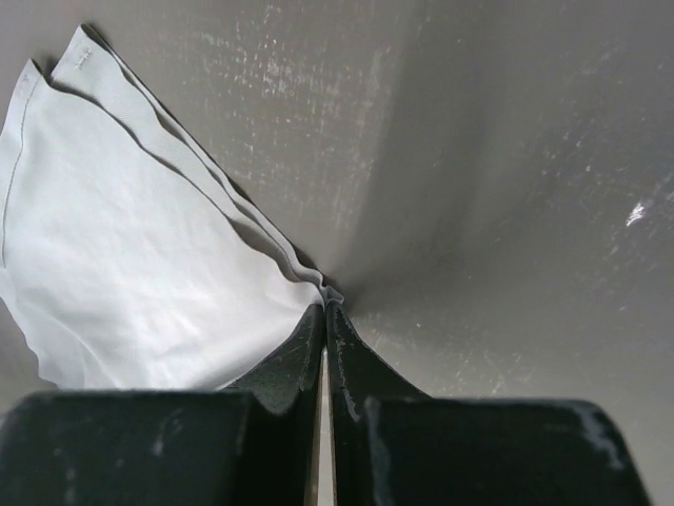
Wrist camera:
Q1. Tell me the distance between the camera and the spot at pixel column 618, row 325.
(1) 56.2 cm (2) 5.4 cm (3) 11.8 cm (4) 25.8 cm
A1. 3

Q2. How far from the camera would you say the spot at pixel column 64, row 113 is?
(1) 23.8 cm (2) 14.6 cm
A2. 2

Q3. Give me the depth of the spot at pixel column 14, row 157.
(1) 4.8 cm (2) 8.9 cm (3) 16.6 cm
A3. 3

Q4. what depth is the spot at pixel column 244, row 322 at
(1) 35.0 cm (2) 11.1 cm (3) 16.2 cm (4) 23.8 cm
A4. 3

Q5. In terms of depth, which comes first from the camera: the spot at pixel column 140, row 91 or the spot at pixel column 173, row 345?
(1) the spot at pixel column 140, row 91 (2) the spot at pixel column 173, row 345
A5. 1

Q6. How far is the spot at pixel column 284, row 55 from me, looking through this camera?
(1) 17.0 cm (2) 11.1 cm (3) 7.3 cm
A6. 2

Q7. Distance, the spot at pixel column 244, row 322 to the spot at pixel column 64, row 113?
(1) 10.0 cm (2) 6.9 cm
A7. 1

